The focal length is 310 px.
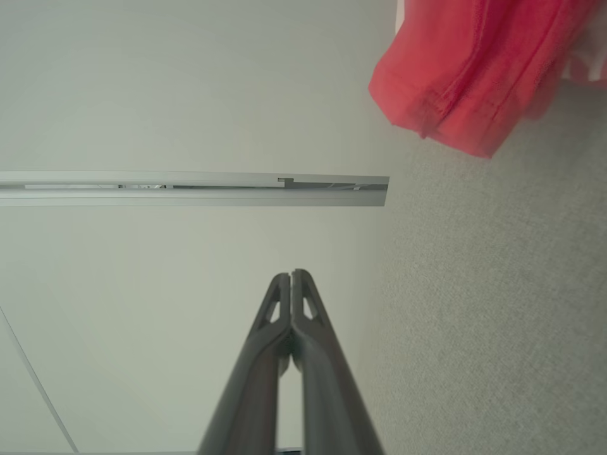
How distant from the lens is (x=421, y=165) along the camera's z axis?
29.5 cm

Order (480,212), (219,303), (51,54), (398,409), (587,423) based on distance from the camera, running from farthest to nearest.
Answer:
1. (219,303)
2. (51,54)
3. (398,409)
4. (480,212)
5. (587,423)

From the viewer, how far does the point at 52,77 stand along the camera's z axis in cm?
60.0

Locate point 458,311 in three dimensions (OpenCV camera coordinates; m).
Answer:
(0.106, 0.059, 0.215)

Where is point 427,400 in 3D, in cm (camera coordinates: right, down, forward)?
(10.0, 14.0, 24.3)

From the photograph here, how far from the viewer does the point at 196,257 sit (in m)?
0.74

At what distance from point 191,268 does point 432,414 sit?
0.64m

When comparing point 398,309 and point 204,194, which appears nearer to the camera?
point 398,309

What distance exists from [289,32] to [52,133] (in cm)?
52.4

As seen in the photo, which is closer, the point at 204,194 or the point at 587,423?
the point at 587,423

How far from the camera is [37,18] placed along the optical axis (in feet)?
1.85

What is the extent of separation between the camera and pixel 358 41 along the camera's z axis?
1.986 ft

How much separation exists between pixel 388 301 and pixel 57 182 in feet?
2.43

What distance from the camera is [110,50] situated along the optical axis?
1.940 feet

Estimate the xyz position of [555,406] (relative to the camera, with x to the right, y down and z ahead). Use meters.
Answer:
(0.116, 0.082, 0.138)

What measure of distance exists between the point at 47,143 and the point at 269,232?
1.670 feet

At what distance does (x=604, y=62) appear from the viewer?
0.13m

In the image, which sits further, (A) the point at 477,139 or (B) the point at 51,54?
(B) the point at 51,54

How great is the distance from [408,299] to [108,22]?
698 millimetres

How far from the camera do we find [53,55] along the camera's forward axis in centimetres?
58.7

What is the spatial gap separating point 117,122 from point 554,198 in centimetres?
72.6

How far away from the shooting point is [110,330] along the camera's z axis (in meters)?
0.80

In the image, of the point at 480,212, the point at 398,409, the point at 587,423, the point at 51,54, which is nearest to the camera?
the point at 587,423
